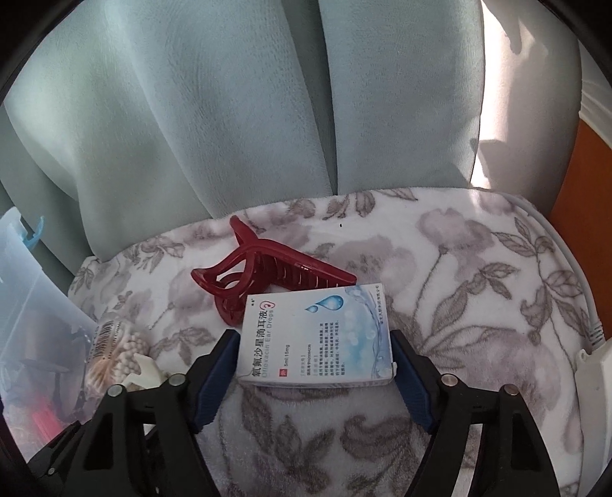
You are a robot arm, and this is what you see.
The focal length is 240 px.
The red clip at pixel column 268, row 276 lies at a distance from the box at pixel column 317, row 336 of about 7 centimetres.
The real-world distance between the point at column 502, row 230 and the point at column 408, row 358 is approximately 14 centimetres.
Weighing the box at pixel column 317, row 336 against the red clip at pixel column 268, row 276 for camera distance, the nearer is the box.
